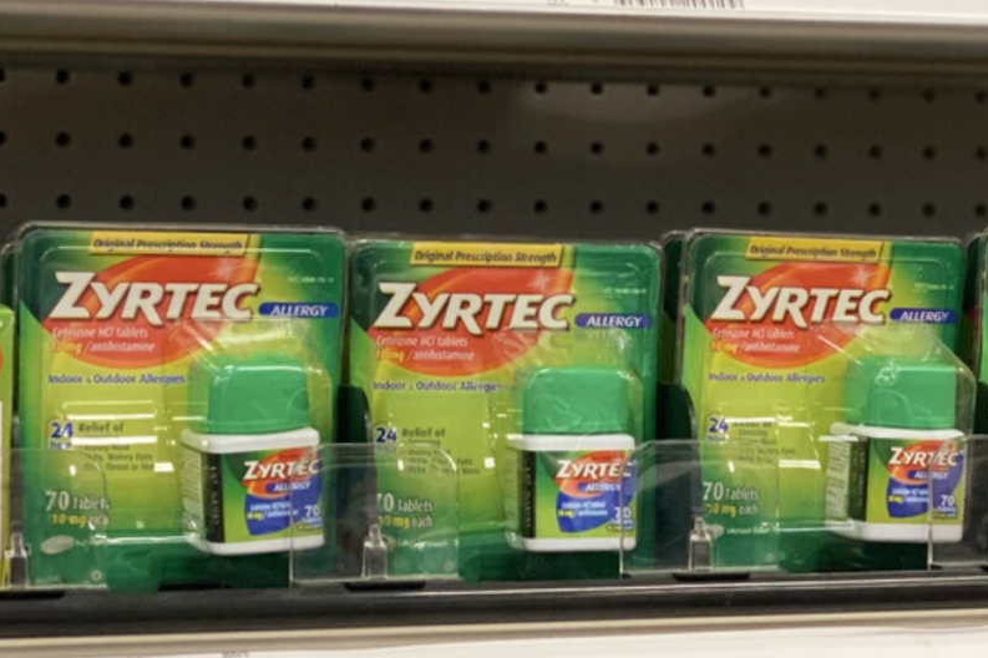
From the lens, the pill bottle seen at <252, 457> is about 0.952 m away.
From the lens, the green bottle cap seen at <248, 394> is about 0.956 m away.
From the lens, the yellow banner on package seen at <167, 244> is about 1.017 m away.
From the lens, the blister pack packaging seen at <175, 400> is about 1.011 m away.
From the lens, the point at <459, 142> is about 1.231 m away.
From the lens, the point at <708, 115> is about 1.258 m away.
The segment joining the green bottle cap seen at <248, 394> and the blister pack packaging seen at <175, 400> has a length of 0.067 m.
